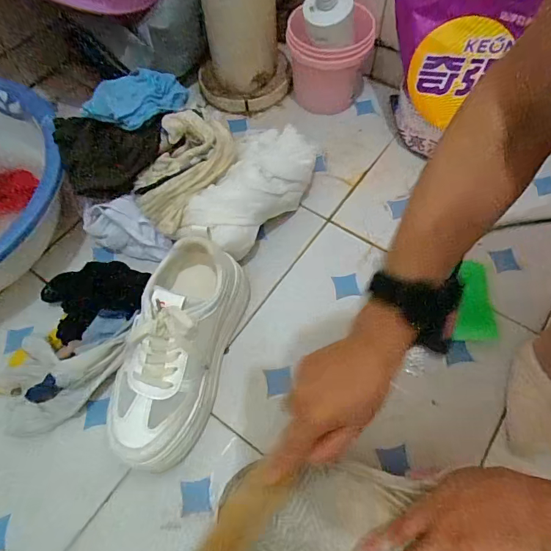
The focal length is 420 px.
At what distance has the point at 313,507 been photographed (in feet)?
1.20

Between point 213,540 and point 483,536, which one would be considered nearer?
point 483,536

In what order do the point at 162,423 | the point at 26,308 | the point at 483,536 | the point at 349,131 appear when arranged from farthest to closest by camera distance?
1. the point at 349,131
2. the point at 26,308
3. the point at 162,423
4. the point at 483,536

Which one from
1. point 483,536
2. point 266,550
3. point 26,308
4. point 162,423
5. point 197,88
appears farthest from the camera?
point 197,88

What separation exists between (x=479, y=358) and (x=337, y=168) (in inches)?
12.89

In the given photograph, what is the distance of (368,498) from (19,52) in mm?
775

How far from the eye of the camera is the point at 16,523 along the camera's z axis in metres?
0.43

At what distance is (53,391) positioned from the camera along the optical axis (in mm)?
463

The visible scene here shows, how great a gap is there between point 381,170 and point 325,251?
0.538 ft

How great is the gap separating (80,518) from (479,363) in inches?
18.28

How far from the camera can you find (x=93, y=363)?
18.10 inches

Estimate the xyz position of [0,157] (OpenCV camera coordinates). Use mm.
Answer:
(-401, -172, 606)

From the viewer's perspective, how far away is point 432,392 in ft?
1.55

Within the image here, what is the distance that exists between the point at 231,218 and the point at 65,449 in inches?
12.48

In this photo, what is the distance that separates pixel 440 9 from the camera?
1.641 ft

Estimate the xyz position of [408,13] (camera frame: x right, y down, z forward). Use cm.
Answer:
(16.5, -32.4, 51.3)

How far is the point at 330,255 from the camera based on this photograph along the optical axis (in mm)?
558

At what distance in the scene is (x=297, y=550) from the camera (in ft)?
1.15

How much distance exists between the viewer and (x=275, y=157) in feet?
1.70

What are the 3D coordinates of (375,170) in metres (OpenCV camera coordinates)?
(0.149, -0.156, 0.620)

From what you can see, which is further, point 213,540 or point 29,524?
point 29,524

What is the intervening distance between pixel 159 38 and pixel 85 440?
0.56 m

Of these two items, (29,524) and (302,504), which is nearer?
(302,504)
